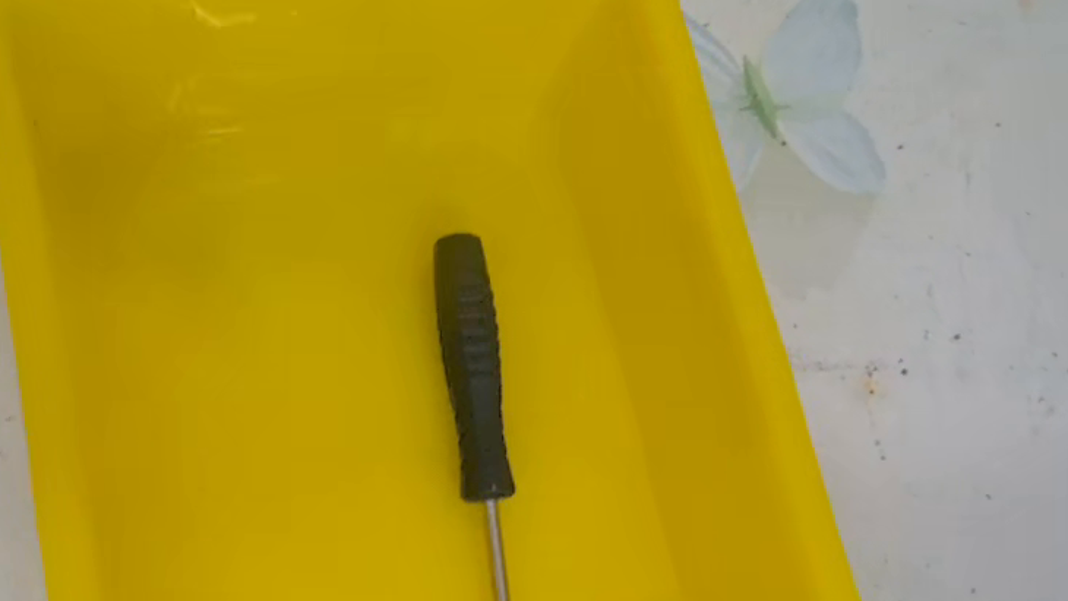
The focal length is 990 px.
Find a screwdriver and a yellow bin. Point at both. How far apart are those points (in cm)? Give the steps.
Screwdriver: at (480, 426), depth ≈ 28.2 cm
Yellow bin: at (6, 145), depth ≈ 21.7 cm
Difference in the image plane ≈ 12.3 cm
Depth difference = 28.2 - 21.7 = 6.5 cm
Distance = √(difference in the image plane² + depth difference²) = √(12.3² + 6.5²) = 13.9 cm
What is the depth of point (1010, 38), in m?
0.40
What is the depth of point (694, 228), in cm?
25.8
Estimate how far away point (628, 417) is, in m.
0.31
